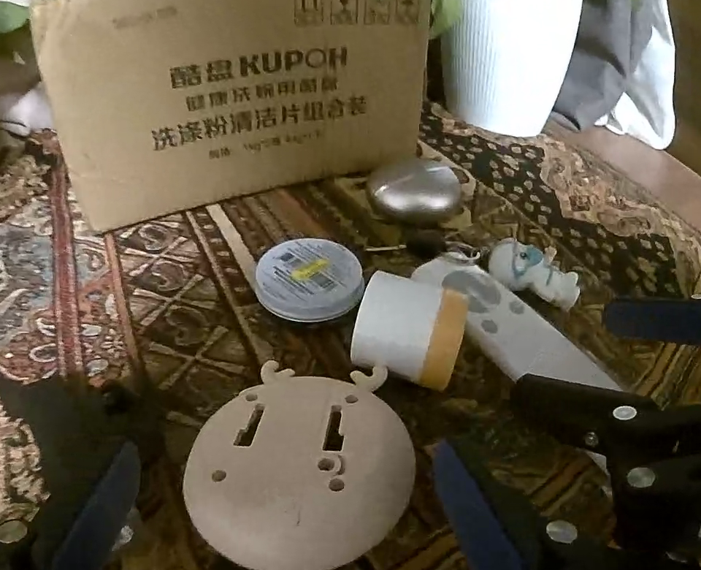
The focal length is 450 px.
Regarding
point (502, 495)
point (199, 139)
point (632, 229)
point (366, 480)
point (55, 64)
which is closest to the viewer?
point (502, 495)

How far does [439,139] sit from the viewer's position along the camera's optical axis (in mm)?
367

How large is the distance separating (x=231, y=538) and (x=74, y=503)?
49 mm

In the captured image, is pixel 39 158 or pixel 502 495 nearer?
pixel 502 495

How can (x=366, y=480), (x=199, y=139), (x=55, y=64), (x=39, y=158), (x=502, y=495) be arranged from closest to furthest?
(x=502, y=495) → (x=366, y=480) → (x=55, y=64) → (x=199, y=139) → (x=39, y=158)

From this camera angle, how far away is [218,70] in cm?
21.3

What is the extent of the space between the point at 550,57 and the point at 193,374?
0.385 metres

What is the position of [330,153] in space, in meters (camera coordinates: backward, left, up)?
(-0.283, 0.011, 0.085)

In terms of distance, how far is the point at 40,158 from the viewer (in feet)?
1.071

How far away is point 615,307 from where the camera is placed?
176 mm

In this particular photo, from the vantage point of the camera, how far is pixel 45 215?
0.261 m

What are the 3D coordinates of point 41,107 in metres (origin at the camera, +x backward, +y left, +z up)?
(-0.334, 0.289, 0.181)

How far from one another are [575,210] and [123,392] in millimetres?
311

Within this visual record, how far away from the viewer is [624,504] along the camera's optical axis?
0.076 m

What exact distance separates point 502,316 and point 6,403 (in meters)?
0.231

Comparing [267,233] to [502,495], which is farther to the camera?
[267,233]

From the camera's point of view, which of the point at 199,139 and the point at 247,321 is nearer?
the point at 247,321

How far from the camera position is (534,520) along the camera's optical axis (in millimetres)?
73

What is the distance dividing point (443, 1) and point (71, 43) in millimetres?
281

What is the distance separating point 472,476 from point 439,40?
44.3 centimetres

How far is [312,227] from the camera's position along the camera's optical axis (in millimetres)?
257

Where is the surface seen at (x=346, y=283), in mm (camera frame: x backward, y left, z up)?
(-197, 2, 1)

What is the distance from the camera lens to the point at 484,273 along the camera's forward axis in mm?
219
